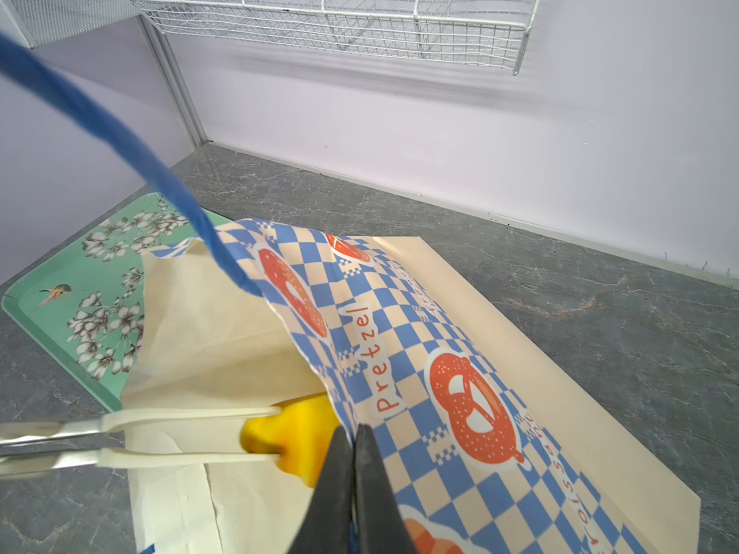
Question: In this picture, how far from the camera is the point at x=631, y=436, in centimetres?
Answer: Its depth is about 34.8 cm.

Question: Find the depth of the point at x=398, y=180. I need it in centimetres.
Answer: Approximately 64.1 cm.

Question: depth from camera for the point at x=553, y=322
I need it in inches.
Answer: 17.4 in.

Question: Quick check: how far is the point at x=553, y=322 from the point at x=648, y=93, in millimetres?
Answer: roughly 294 mm

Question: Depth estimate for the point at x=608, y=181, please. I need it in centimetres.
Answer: Roughly 49.0 cm.

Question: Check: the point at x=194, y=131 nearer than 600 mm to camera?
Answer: No

